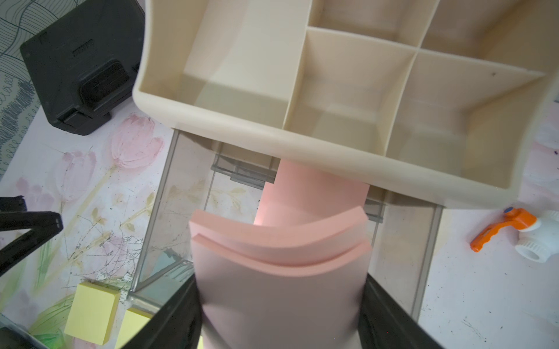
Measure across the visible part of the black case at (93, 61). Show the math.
Physical span ~ 18.7 cm
Edges: (62, 16), (121, 102)
Apparent span = sqrt((121 - 62)**2 + (102 - 16)**2) = 104 px
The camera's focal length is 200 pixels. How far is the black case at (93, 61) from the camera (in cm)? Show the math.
Depth = focal length * physical span / apparent span = 200 * 18.7 / 104 = 36.0 cm
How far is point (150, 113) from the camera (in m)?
0.12
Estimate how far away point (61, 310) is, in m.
0.36
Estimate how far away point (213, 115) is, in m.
0.10
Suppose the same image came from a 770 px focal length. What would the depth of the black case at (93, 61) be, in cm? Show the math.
Depth = focal length * physical span / apparent span = 770 * 18.7 / 104 = 138.5 cm
